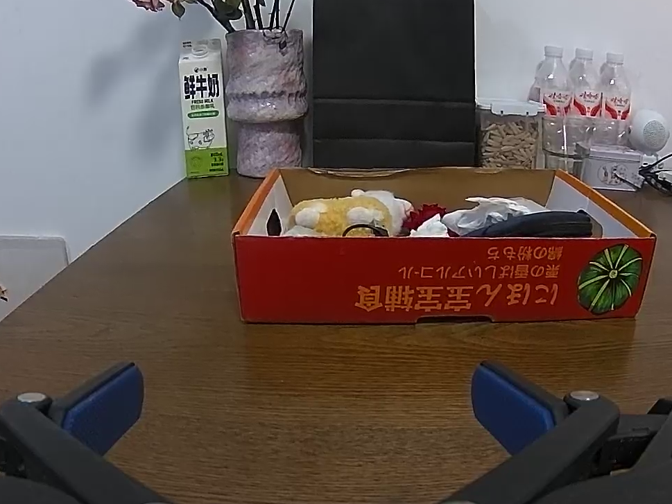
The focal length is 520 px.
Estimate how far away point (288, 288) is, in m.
0.375
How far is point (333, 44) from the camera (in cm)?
76.4
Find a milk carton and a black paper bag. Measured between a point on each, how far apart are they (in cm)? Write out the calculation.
Milk carton: pixel (202, 107), depth ≈ 83.3 cm
Black paper bag: pixel (393, 73), depth ≈ 76.4 cm
Offset across the image ≈ 30.9 cm
Depth offset = 83.3 - 76.4 = 6.9 cm
Total distance = √(offset across the image² + depth offset²) = √(30.9² + 6.9²) = 31.7 cm
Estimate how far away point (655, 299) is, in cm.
39.2
